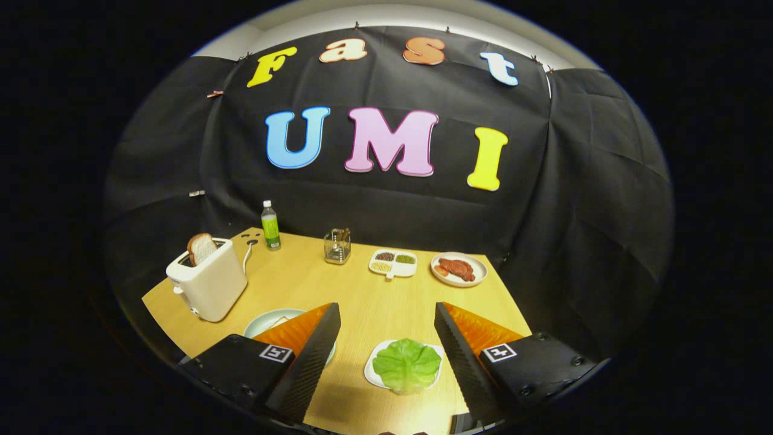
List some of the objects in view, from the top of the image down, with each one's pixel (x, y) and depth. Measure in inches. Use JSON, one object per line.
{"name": "pink letter M", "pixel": [413, 135], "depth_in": 27.4}
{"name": "yellow letter I", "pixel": [491, 141], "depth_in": 26.9}
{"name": "blue letter U", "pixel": [278, 154], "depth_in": 29.6}
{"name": "green plastic bottle", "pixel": [269, 217], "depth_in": 25.6}
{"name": "white divided tray", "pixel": [396, 269], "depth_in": 25.0}
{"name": "cooked meat", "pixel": [461, 269], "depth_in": 24.2}
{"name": "white plate", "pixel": [480, 270], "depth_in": 24.8}
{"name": "white plate", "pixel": [261, 323], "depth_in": 12.4}

